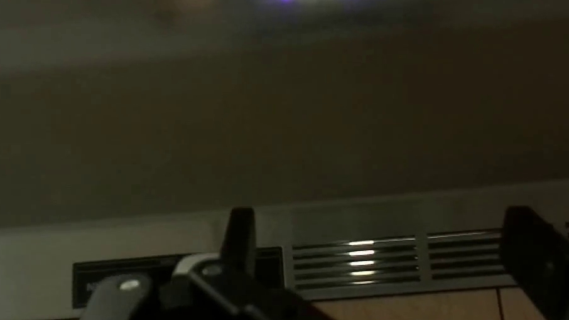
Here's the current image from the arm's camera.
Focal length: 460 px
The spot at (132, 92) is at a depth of 22.1 cm.
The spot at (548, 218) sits 29.3 cm from the camera.
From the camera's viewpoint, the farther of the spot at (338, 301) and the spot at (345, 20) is the spot at (338, 301).
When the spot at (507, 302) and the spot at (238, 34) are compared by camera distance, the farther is the spot at (507, 302).
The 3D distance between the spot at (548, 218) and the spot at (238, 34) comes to 23.1 cm.
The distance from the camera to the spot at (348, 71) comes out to 21.5 cm.
